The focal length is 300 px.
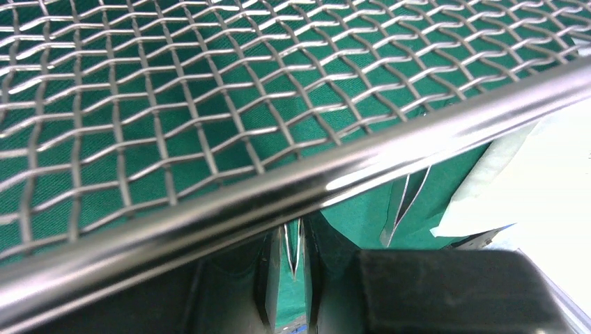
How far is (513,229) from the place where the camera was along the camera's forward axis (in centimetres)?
44.6

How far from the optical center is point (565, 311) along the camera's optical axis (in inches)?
21.52

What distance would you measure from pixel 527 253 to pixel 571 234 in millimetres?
115

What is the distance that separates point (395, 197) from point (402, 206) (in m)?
0.011

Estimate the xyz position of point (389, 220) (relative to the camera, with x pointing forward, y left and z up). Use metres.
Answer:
(0.216, -0.068, -0.037)

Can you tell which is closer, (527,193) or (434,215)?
(527,193)

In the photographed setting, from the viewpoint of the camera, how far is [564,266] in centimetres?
55.2

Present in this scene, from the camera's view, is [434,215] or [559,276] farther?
[559,276]

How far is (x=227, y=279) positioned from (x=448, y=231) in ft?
0.810

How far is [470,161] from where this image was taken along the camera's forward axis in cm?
21.0

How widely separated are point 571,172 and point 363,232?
13.2 cm

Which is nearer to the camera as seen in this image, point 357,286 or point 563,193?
point 357,286

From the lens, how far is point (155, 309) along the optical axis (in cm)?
3.0

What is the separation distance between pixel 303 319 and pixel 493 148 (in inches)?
9.46

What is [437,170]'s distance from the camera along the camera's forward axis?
0.645ft

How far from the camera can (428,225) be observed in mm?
267

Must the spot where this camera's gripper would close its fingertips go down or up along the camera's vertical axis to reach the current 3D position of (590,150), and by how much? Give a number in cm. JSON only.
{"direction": "up", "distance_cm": 2.8}

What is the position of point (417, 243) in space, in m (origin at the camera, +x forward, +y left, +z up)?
(0.291, -0.118, -0.073)

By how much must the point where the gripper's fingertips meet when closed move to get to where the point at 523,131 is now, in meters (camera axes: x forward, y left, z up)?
(0.029, -0.139, 0.040)

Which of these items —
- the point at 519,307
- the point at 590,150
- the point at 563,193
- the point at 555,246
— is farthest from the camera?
the point at 555,246

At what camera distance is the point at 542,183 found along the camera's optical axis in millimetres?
191

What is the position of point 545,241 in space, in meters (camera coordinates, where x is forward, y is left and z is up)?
(0.567, -0.476, -0.139)

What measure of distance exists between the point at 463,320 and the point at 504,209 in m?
0.236

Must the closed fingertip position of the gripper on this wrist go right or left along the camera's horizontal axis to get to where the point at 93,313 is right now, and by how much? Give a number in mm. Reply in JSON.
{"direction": "left", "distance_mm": 17}

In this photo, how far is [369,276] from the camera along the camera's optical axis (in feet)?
0.105

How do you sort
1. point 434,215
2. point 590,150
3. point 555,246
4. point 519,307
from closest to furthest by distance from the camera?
point 519,307, point 590,150, point 434,215, point 555,246

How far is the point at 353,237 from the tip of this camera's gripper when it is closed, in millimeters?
87
